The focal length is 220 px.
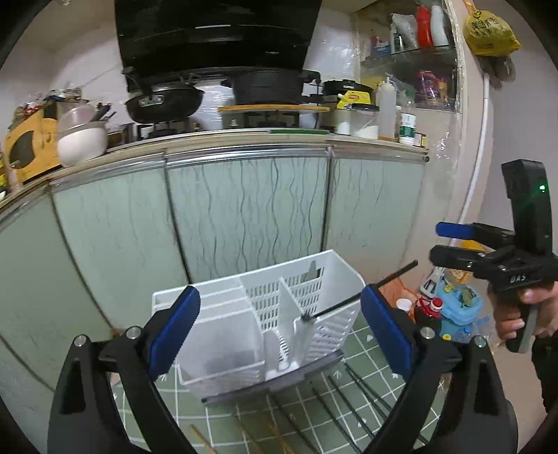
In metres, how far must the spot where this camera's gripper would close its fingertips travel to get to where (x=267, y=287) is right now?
0.151

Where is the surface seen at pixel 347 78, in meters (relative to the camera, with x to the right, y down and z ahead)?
(0.395, -0.882, 0.965)

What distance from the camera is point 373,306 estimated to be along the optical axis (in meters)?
0.092

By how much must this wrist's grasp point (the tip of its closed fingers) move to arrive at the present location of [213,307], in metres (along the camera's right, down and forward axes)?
(-0.066, 0.041, 0.070)

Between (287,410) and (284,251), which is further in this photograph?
(284,251)

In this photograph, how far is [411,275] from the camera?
2.711 feet

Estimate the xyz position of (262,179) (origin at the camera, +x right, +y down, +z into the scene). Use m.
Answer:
(-0.044, -0.140, 0.567)

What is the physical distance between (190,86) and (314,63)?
28.15 inches

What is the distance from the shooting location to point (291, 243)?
684 mm

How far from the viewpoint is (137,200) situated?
1.627 ft

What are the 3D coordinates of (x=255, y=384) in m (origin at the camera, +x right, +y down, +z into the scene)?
(-0.033, 0.216, 0.248)

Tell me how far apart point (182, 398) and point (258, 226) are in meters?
0.491

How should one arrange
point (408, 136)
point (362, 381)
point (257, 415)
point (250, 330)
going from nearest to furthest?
point (250, 330) → point (257, 415) → point (362, 381) → point (408, 136)

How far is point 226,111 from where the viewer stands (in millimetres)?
621

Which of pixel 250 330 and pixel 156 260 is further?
pixel 156 260

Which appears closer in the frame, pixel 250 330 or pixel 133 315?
pixel 250 330

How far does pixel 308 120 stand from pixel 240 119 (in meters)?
0.418

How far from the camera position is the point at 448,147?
535 millimetres

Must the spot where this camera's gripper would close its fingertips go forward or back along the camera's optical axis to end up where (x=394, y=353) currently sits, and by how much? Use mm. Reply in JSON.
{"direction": "back", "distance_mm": 64}

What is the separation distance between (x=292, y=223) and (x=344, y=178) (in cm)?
20.8

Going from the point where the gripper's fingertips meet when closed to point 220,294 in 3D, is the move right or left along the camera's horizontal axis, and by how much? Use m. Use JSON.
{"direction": "left", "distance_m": 0.063}

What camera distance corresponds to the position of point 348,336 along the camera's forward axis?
0.367m

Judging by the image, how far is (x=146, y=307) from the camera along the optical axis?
664 mm

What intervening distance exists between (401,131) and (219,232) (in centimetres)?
75.1

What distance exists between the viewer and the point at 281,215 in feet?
2.069

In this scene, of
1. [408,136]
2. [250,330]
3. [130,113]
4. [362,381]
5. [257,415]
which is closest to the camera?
[250,330]

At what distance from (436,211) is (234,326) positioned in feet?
2.704
